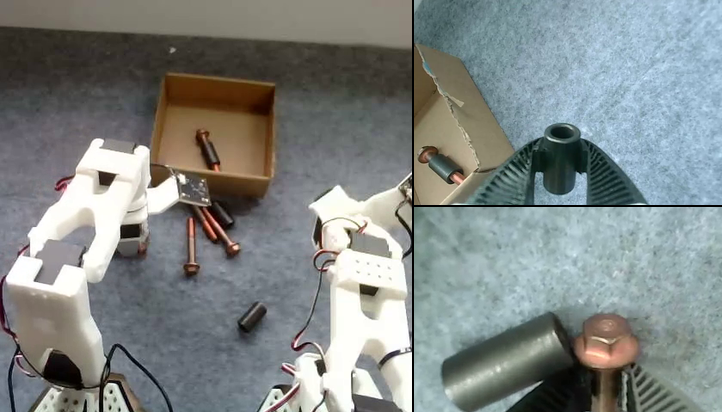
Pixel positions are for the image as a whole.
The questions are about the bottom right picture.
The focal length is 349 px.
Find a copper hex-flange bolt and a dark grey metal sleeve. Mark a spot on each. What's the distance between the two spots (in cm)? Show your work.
Copper hex-flange bolt: pixel (603, 397), depth ≈ 11.6 cm
Dark grey metal sleeve: pixel (504, 362), depth ≈ 9.6 cm
Difference across the image ≈ 3.0 cm
Depth difference = 11.6 - 9.6 = 2.0 cm
Straight-line distance = √(difference across the image² + depth difference²) = √(3.0² + 2.0²) = 3.6 cm
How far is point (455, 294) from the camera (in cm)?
9.8
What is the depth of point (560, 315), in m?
0.109
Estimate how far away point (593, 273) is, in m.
0.105
